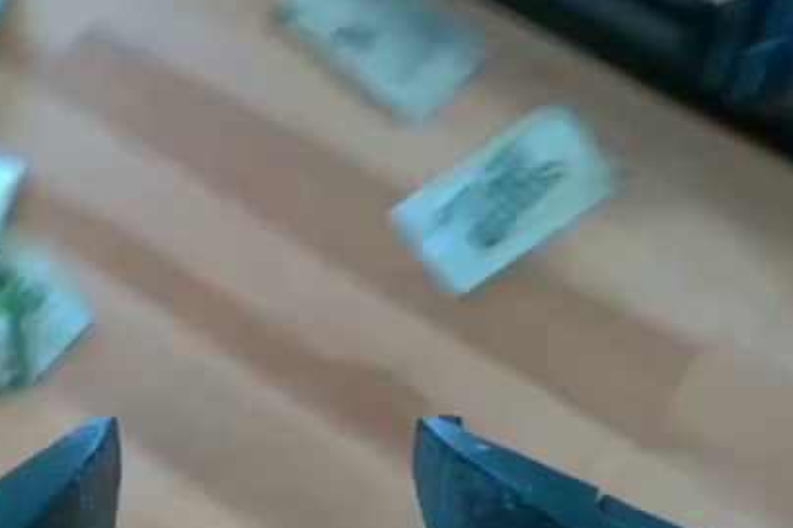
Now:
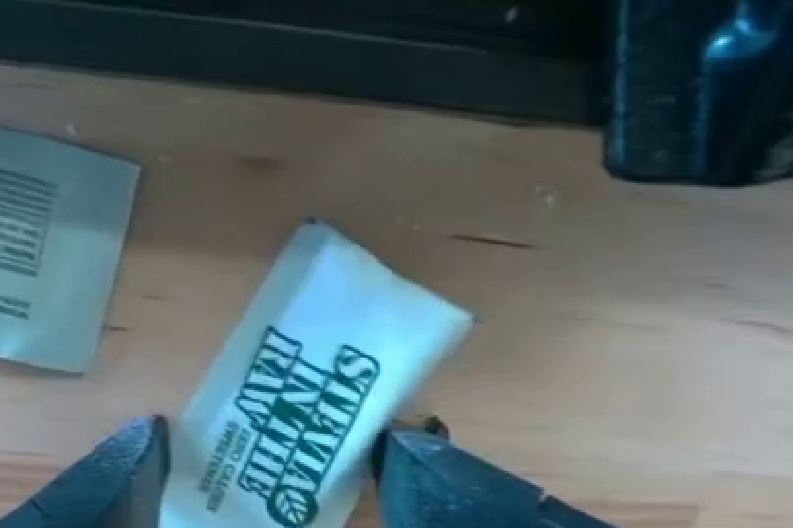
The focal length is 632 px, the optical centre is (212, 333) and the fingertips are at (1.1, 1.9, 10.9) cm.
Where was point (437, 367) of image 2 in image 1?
[582, 212]
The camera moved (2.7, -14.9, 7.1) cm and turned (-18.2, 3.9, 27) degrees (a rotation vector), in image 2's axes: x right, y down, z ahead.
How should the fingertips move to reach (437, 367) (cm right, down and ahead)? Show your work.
Same point in image 1: (582, 212)
Lens distortion: small
Without the rotation = (582, 212) rotated by (18.2, -3.9, -27) degrees = (427, -178)
Disparity in y = -178 - 367 = -545 px
Pixels from centre = -178 - 333 = -511 px
Depth = (focal length * move down - pixels from centre * move ahead) / disparity = (632 * (-14.9) - (-511) * 7.1) / (-545) = (-9416.8 - (-3628.1)) / (-545) = -5788.7 / (-545) = 10.6 cm
Right of the camera = (x - centre x) * depth / focal length = (437 - 212) * 10.6 / 632 = 3.8 cm
Down from the camera = (y - centre y) * depth / focal length = (367 - 333) * 10.6 / 632 = 0.6 cm
From the fingertips = (right, down, depth) - fingertips = (3.8, 0.6, 10.6) - (1.1, 1.9, 10.9) = (2.7, -1.3, -0.3) cm
If I closed now, would that point be between the fingertips? maybe
